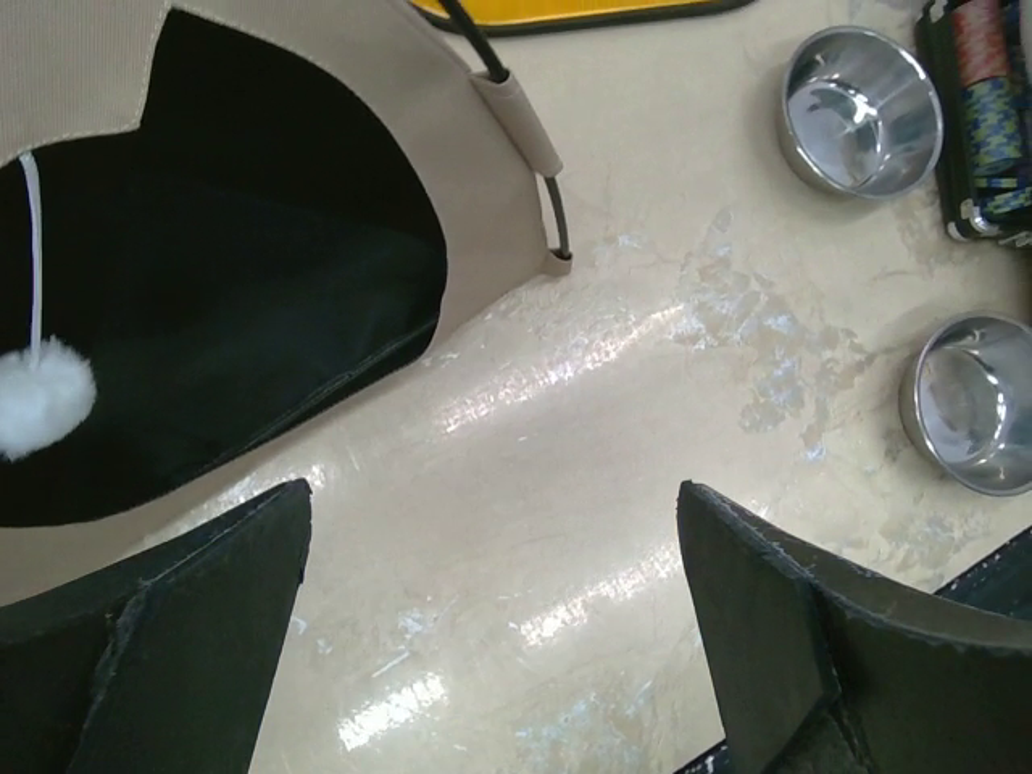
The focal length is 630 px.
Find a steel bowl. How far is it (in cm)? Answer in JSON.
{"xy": [861, 112], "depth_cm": 51.8}
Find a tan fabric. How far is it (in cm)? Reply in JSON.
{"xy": [73, 57], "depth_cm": 17.9}
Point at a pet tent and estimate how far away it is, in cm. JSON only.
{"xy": [287, 189], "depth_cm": 41.4}
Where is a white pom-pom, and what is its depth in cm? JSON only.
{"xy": [49, 395], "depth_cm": 37.4}
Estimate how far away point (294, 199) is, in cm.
41.6
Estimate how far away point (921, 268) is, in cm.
51.2
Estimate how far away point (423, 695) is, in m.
0.400
